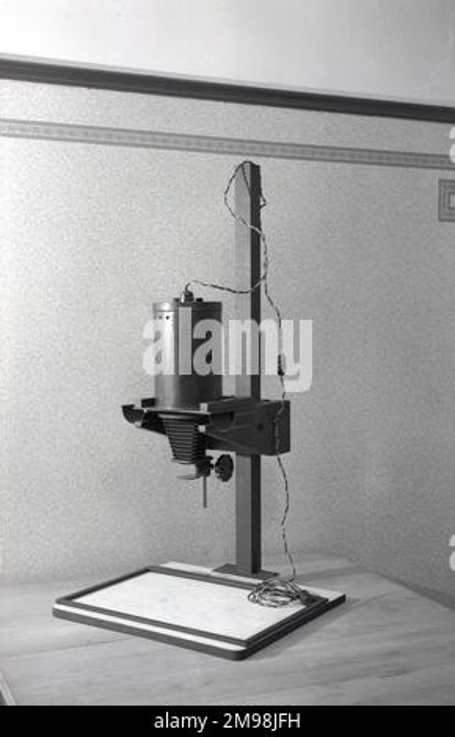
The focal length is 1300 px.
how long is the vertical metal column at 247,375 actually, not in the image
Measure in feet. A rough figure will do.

3 ft

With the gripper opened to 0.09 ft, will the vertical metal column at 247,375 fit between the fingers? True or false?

false

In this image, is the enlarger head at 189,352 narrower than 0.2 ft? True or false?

false

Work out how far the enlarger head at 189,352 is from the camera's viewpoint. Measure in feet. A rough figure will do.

8 ft

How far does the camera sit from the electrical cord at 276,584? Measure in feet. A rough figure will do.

8 ft

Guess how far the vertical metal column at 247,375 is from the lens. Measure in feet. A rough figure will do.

8 ft

